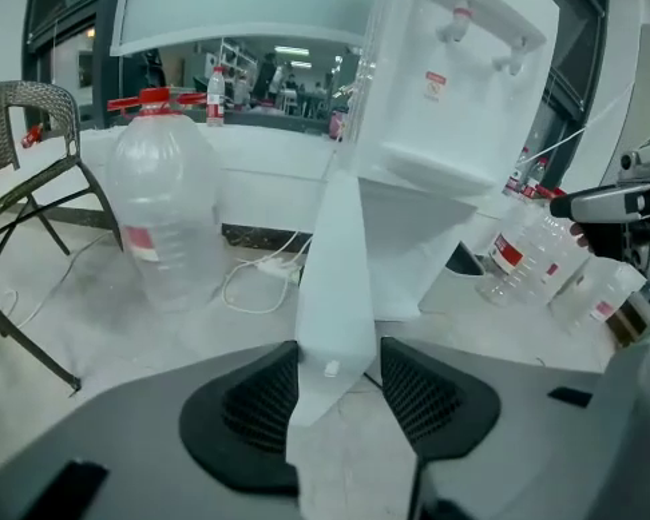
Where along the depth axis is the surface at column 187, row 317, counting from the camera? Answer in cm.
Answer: 49.8 cm
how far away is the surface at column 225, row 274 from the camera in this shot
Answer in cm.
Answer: 62.2 cm
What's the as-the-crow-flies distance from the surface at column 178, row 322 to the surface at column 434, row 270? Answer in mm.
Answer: 693 mm
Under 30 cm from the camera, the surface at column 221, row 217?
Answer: Nope
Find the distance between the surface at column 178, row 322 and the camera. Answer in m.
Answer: 0.479 m
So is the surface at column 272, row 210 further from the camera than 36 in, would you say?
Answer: Nope
